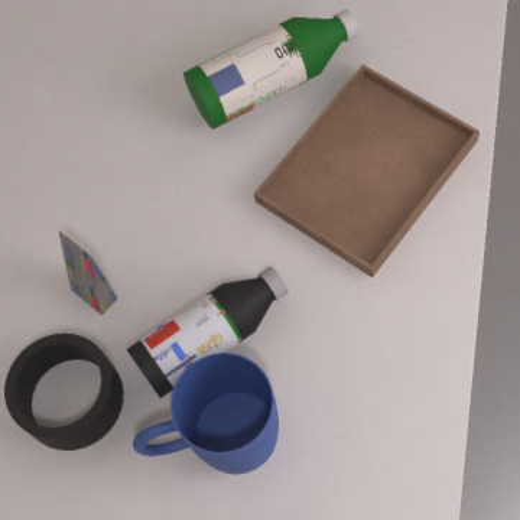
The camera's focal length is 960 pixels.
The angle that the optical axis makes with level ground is 65°.
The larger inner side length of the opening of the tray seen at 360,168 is 17.5 centimeters.
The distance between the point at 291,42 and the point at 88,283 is 30.8 centimeters.
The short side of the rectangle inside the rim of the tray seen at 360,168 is 13.3 centimeters.
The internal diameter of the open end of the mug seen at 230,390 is 8.0 centimeters.
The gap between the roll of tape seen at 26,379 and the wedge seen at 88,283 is 3.7 centimeters.
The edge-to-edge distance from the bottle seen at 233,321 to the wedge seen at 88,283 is 5.8 centimeters.
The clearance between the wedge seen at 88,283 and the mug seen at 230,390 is 13.5 centimeters.
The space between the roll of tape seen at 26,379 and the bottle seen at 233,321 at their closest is 1.8 centimeters.
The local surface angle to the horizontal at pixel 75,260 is 77°.
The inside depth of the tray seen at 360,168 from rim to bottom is 1.4 centimeters.
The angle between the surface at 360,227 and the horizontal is 0°.
